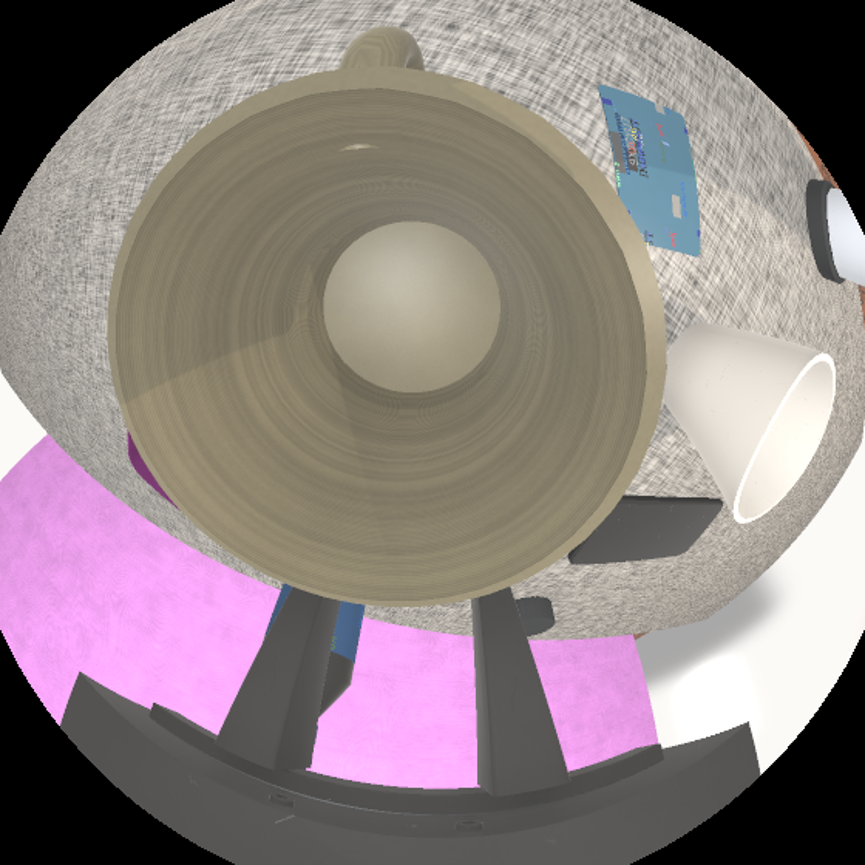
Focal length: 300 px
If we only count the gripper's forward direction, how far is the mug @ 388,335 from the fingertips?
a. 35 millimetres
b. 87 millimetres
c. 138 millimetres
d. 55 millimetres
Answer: a
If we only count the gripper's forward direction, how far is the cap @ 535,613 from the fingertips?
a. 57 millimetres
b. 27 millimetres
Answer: b
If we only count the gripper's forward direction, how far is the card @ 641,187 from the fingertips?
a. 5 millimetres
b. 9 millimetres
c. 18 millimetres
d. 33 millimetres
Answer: d
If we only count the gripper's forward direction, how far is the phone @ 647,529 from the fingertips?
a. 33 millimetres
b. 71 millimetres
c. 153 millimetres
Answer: a
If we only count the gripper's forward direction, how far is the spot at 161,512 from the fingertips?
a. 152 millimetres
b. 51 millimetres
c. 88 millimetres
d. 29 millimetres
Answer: b
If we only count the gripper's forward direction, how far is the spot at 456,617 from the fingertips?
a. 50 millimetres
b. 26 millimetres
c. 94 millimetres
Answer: a
